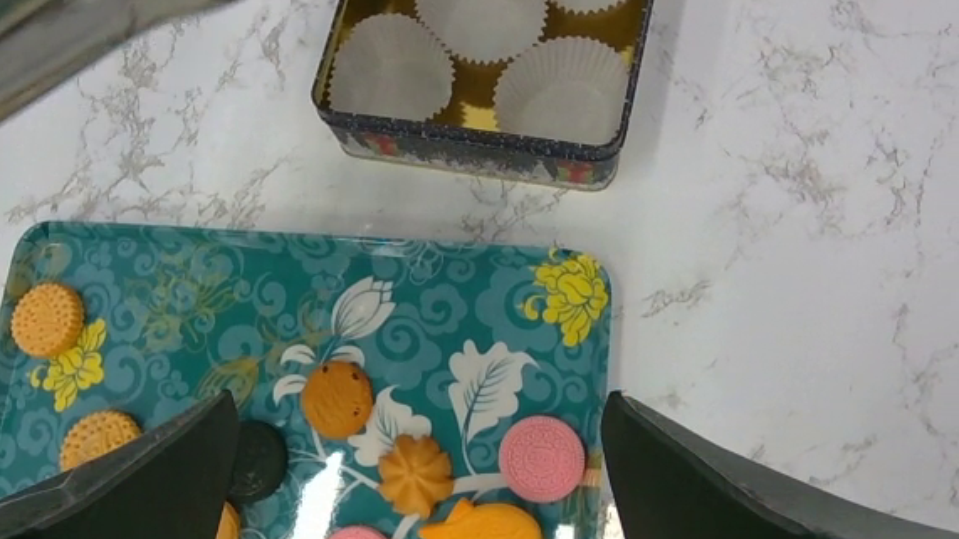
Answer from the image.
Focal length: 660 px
Which object has the larger distance to the gripper's fingertips, the orange cookie at [338, 402] or the white paper cup at [563, 91]?
white paper cup
right or left: gripper position relative to the black cookie at [261, 465] in the photo?
right
is the teal floral tray at [472, 340] sitting to the left of the fingers? Write 1 for yes and 0 for no.
0
On screen, is the white paper cup at [563, 91] positioned down or up compared with the teal floral tray at [472, 340]?
up
